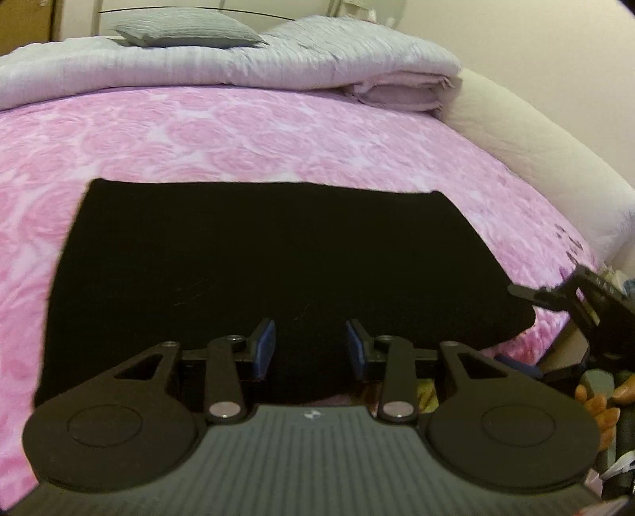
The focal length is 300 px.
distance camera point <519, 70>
85.3 centimeters
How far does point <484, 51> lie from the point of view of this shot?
97.2 centimeters
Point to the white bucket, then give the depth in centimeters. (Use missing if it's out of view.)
missing
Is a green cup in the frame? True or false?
false
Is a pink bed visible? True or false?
true
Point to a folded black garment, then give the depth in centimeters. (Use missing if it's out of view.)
<258, 266>, 22.1 centimeters
